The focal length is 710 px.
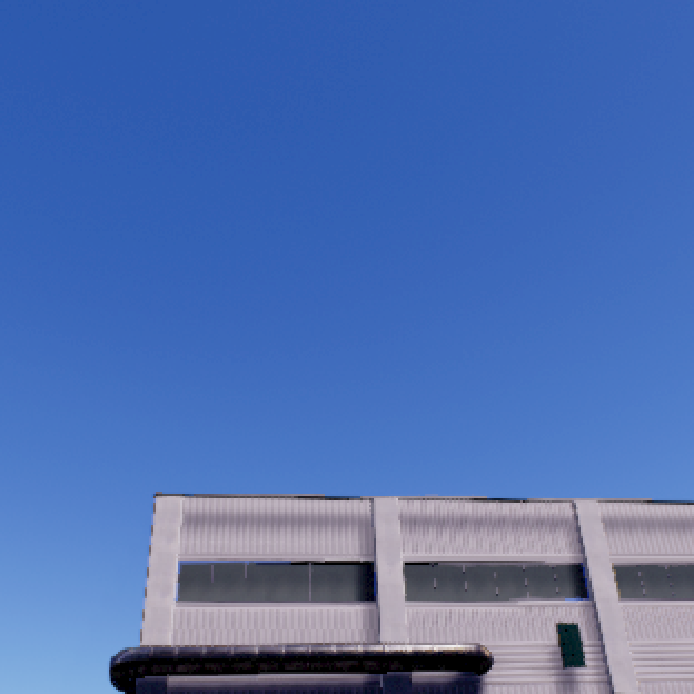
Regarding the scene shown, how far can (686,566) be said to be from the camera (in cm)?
2615

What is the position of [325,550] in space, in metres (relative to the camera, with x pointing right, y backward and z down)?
(-0.76, -25.04, 7.82)

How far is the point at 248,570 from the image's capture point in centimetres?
2440

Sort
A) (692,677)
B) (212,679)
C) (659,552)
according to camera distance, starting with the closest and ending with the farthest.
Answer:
(212,679), (692,677), (659,552)

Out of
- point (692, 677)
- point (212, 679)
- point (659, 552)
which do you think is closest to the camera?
point (212, 679)

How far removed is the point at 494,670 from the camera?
22799mm

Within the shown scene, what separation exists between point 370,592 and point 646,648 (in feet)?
33.3

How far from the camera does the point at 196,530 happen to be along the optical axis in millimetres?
25051

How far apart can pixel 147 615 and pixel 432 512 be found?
35.9 ft

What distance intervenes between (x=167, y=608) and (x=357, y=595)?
258 inches

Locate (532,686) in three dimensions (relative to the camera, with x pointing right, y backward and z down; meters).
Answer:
(6.40, -22.57, 11.95)

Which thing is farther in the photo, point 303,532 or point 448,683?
point 303,532

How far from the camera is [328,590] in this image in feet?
79.4

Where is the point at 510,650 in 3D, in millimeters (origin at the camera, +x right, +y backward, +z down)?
(5756, -23295, 10969)

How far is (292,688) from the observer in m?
21.8

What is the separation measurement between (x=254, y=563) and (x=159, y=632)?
402 cm

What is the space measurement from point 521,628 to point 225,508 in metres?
11.6

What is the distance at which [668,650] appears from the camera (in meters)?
23.8

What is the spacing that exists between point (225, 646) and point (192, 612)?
2129 millimetres

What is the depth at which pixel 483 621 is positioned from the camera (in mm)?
23868

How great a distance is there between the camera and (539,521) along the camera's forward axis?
2663 centimetres

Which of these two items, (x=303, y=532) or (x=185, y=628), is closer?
(x=185, y=628)

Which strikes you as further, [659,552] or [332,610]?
[659,552]
